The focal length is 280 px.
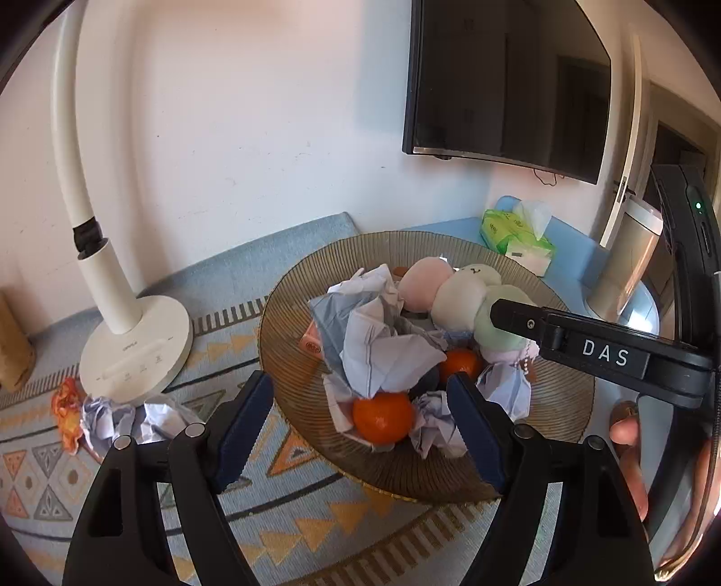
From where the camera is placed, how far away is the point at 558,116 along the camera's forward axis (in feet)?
1.180

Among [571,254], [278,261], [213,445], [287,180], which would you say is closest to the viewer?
[213,445]

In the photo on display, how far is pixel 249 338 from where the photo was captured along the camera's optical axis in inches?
10.41

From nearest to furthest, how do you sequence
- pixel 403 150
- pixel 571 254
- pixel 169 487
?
pixel 169 487, pixel 403 150, pixel 571 254

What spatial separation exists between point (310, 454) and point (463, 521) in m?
0.124

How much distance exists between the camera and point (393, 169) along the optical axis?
39.4 cm

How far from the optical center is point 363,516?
145 mm

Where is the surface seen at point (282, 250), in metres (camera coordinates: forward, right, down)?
(0.363, -0.102, -0.069)

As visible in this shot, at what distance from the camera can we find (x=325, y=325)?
159 millimetres

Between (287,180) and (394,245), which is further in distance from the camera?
(287,180)

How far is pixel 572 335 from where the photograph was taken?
0.086 meters

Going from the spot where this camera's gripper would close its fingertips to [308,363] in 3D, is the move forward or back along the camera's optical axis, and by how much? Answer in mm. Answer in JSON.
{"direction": "forward", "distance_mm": 76}

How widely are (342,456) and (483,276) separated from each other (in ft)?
0.533

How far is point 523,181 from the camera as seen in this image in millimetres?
590

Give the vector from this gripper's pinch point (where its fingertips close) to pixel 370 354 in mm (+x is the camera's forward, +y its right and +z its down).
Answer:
(7, 7, -8)

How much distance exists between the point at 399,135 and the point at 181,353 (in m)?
0.403

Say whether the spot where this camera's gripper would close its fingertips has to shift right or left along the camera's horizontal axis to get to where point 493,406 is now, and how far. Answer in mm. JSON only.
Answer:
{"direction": "right", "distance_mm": 47}

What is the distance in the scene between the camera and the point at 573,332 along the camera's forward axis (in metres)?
0.086

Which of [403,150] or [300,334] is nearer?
[300,334]

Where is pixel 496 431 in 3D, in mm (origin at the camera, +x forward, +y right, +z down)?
(70, 42, 40)

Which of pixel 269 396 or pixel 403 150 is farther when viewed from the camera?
pixel 403 150

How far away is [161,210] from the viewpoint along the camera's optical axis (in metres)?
0.256

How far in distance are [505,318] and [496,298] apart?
0.025m

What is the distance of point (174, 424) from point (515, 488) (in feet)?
0.631

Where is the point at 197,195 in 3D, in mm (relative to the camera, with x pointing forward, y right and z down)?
(274, -192, -126)

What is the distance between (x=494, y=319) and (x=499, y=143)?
0.325 m

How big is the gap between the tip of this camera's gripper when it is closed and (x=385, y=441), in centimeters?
5.7
